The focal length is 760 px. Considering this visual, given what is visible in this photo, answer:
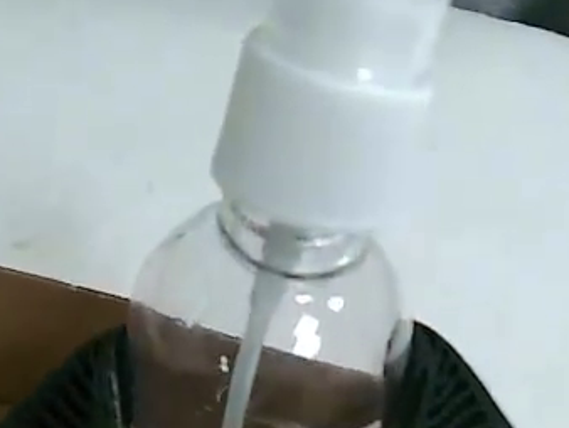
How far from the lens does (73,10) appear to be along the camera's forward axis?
0.311 metres

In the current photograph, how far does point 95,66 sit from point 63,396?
20.0 centimetres

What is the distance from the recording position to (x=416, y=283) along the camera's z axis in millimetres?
244

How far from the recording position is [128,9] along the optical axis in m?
0.320

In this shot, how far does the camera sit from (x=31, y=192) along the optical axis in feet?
0.785

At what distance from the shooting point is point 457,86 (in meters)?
0.326

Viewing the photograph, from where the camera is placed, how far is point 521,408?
0.218m

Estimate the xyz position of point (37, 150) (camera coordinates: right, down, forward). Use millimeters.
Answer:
(-82, -21, 253)

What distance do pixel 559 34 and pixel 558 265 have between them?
0.557ft

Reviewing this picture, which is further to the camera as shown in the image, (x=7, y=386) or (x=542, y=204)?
(x=542, y=204)

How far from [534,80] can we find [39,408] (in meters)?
0.287

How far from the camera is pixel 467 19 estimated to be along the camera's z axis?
364 mm

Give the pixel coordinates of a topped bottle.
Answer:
(283, 278)

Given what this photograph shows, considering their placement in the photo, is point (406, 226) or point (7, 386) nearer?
point (7, 386)

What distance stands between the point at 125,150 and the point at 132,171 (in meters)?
0.011

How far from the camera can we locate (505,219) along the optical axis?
0.274m

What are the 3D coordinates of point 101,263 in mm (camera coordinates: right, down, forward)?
(-55, 15, 225)
